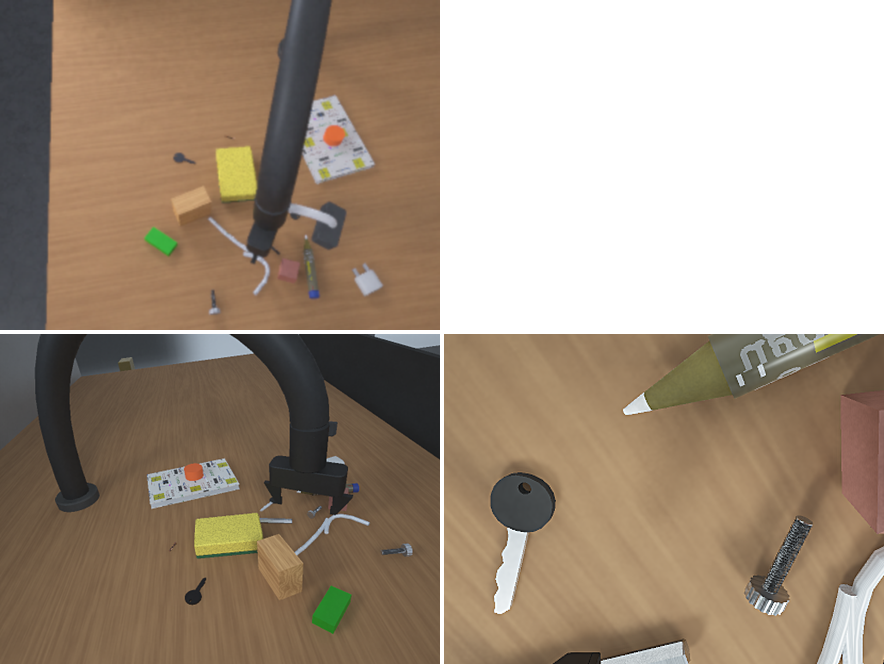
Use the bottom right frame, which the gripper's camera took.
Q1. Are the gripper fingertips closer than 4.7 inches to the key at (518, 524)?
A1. Yes

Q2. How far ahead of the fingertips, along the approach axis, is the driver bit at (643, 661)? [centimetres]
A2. Measured along the approach axis, the fingertips are short of the driver bit at (643, 661) by 1.7 centimetres.

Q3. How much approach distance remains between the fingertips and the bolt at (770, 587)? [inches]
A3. The approach depth from the fingertips to the bolt at (770, 587) is about 0.6 inches.

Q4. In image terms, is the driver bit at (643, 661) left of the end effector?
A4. Yes

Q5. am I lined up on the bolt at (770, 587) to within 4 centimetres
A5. Yes

